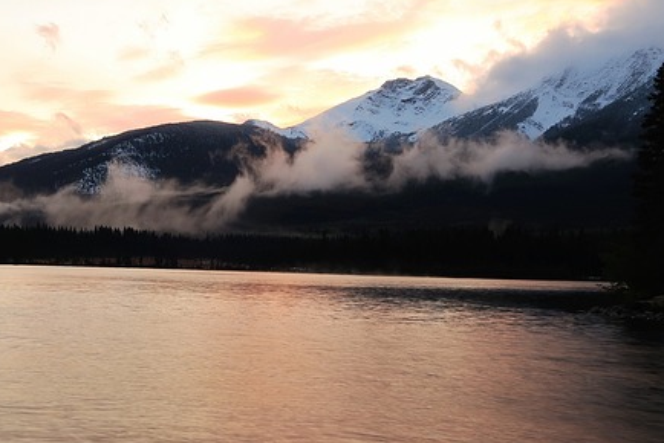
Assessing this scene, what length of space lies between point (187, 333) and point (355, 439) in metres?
37.4

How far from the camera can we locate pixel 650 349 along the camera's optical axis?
5690 centimetres

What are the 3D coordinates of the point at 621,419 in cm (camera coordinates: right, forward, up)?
(1119, 3285, -764)

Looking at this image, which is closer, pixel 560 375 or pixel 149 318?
pixel 560 375

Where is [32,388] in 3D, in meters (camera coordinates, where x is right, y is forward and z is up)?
(-13.19, 37.38, -7.38)

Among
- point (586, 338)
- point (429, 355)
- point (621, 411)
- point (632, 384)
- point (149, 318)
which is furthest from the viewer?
point (149, 318)

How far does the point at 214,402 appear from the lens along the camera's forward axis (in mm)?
35381

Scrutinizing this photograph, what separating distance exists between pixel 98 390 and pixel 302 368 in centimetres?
1232

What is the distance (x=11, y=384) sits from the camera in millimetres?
38435

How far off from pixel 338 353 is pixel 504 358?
10278 mm

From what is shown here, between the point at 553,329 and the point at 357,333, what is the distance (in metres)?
18.9

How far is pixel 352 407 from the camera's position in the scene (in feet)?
115

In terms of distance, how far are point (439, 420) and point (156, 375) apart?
1639 centimetres

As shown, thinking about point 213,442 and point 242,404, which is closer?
point 213,442

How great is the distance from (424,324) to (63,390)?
1759 inches

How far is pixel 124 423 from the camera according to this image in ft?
100

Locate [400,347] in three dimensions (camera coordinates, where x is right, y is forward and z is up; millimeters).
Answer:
(4643, 57846, -8611)

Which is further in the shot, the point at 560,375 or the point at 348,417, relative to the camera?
the point at 560,375

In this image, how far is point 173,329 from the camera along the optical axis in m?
68.1

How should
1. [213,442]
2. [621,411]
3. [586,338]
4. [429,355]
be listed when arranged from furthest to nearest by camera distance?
[586,338] → [429,355] → [621,411] → [213,442]

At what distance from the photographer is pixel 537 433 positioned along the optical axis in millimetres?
30391

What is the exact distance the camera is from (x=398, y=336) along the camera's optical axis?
6533 cm

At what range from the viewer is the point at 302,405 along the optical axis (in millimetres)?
35147
